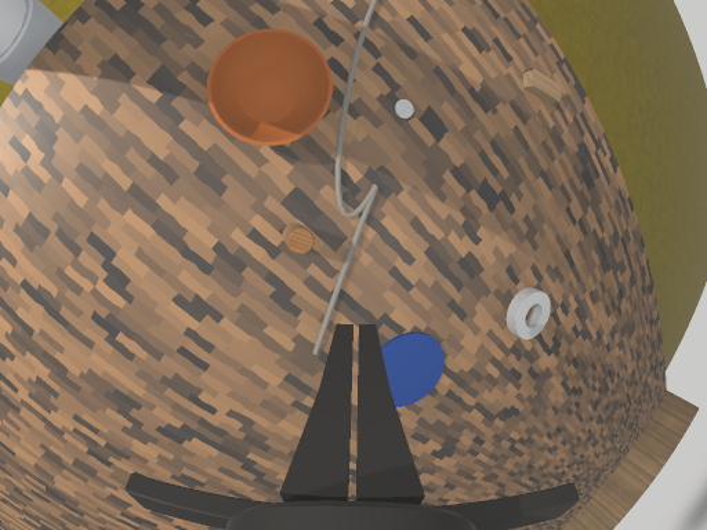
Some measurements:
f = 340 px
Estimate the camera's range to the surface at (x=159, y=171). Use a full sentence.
The estimated depth of the surface at (x=159, y=171) from the camera is 9.7 inches.

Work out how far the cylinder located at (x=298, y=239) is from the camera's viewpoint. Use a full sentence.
Measured from the camera, the cylinder located at (x=298, y=239) is 10.2 inches away.

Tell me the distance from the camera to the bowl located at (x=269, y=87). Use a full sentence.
The bowl located at (x=269, y=87) is at a depth of 10.0 inches.

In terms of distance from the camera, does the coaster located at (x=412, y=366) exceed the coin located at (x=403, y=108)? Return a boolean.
True

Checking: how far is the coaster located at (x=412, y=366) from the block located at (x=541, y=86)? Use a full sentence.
Taking depth into account, the coaster located at (x=412, y=366) and the block located at (x=541, y=86) are 13.9 inches apart.

